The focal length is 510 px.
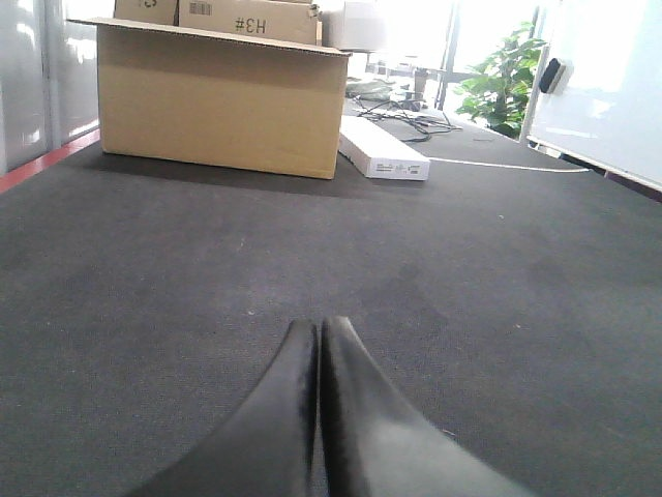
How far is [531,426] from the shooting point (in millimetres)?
389

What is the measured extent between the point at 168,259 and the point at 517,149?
1.37 meters

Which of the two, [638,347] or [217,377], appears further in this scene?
[638,347]

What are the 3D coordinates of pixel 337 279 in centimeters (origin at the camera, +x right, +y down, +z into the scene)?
(2.2, 6.2, 59.0)

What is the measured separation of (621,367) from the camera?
0.48m

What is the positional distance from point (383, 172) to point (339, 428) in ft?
3.30

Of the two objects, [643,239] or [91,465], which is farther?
[643,239]

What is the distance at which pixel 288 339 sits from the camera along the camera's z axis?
0.10 m

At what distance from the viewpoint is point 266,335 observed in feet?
1.51

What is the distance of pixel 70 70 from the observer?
1089mm

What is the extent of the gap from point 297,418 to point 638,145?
147.2cm

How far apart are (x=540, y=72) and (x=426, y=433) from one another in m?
1.90

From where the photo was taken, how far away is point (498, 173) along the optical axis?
49.66 inches

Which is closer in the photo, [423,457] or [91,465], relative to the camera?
[423,457]

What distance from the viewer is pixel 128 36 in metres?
0.90

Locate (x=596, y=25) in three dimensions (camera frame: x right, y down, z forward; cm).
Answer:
(80.6, -58.1, 149.3)

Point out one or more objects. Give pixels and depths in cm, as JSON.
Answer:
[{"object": "cardboard box", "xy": [218, 98], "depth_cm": 94.1}]

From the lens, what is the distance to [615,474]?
1.149 feet
